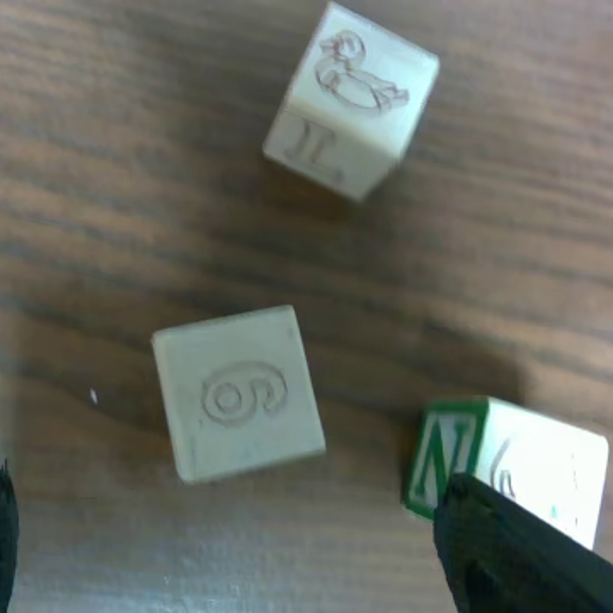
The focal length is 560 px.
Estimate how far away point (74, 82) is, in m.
0.150
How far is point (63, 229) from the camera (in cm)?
14.3
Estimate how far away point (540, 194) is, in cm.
16.6
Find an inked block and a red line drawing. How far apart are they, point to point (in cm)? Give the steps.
Inked block: at (533, 457), depth: about 11.9 cm
Red line drawing: at (370, 94), depth: about 12.9 cm
Difference in the image plane: about 8.9 cm
Depth difference = 12.9 - 11.9 = 1.0 cm
Total distance = sqrt(difference in the image plane^2 + depth difference^2) = sqrt(8.9^2 + 1.0^2) = 9.0 cm
